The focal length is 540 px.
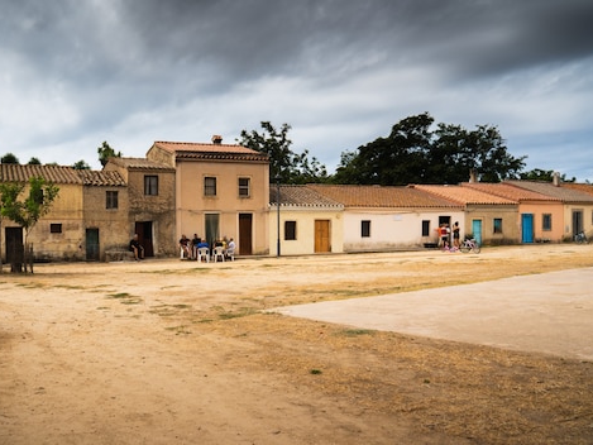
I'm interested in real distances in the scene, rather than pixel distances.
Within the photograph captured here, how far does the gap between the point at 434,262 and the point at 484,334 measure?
1588cm

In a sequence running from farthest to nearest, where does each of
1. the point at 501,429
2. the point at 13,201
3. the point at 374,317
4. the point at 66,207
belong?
the point at 66,207 → the point at 13,201 → the point at 374,317 → the point at 501,429

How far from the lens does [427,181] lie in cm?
5733

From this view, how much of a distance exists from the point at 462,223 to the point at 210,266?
20.7 m

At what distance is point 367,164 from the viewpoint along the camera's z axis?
5839 centimetres

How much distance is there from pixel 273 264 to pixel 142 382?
18.1 metres

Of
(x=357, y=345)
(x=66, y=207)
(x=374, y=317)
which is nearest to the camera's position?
(x=357, y=345)

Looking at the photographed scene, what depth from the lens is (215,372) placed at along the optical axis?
20.2ft

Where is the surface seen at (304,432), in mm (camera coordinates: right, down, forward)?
(58, 1709, 4367)

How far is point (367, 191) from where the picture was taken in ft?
122

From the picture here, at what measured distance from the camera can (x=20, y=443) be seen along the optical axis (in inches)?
159

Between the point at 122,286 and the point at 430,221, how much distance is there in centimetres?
2551

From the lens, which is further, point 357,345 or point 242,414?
point 357,345

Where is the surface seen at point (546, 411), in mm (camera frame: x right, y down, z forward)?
(2187, 1658, 4874)

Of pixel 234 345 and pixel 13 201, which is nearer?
pixel 234 345

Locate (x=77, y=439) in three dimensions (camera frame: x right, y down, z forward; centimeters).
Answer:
(-174, 173, 415)

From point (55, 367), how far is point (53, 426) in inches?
82.9

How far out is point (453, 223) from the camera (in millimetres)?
37176

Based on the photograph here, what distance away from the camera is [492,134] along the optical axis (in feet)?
201

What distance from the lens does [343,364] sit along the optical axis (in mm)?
6451

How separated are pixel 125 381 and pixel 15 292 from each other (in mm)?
9857

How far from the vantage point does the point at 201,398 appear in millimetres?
5192

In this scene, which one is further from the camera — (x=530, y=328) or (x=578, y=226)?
(x=578, y=226)
